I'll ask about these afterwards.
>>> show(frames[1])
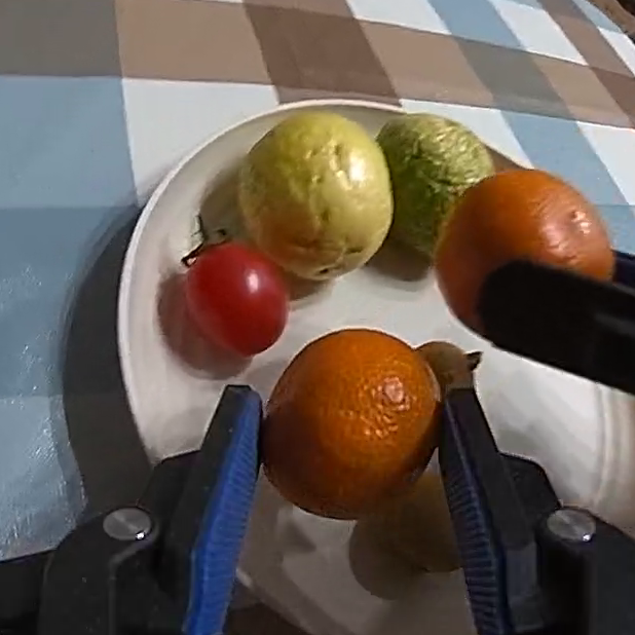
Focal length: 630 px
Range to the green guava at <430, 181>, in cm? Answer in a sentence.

Its depth is about 20.3 cm.

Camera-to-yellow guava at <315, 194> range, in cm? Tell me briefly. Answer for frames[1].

Approximately 17.5 cm.

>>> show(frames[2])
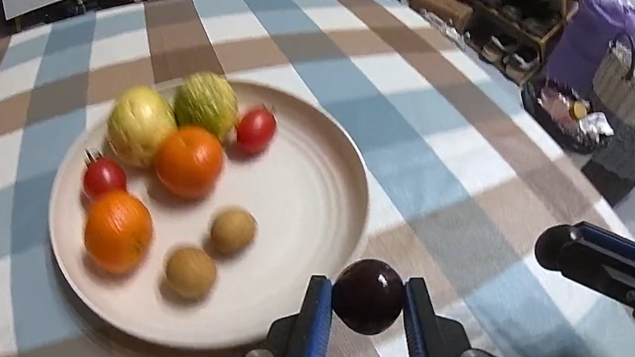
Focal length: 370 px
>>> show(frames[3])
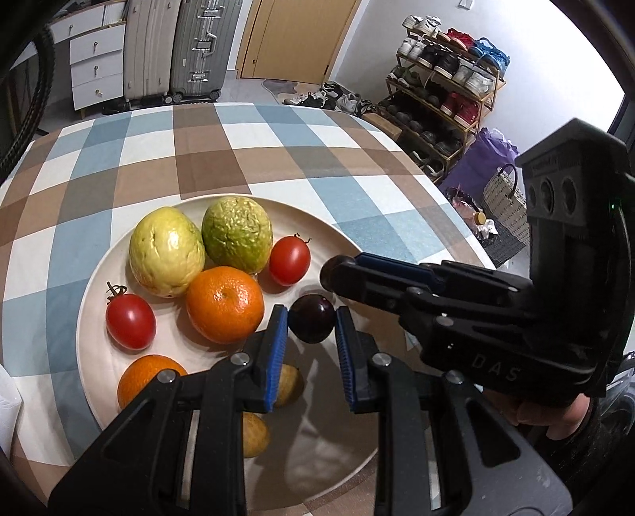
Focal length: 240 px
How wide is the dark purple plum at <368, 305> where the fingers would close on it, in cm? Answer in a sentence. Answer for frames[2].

My estimate is 2.5 cm.

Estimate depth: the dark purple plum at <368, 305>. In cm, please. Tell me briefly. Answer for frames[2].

Looks like 11.7 cm.

